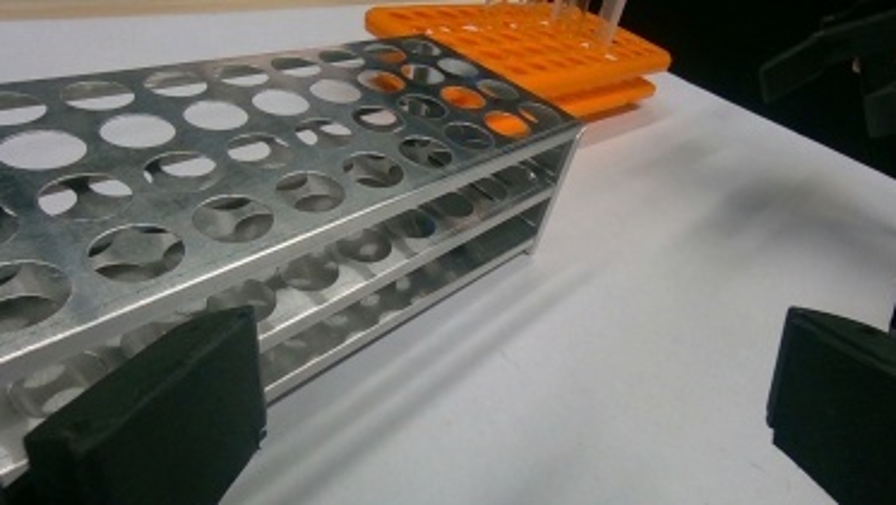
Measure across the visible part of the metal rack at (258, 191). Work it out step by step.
Real size ≈ 12.5 cm
Edge pixels: (242, 59), (282, 396)
Size in pixels = √((282 - 242)² + (396 - 59)²) = 339 px
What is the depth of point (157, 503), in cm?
6.2
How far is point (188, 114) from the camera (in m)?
0.169
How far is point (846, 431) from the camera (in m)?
0.072
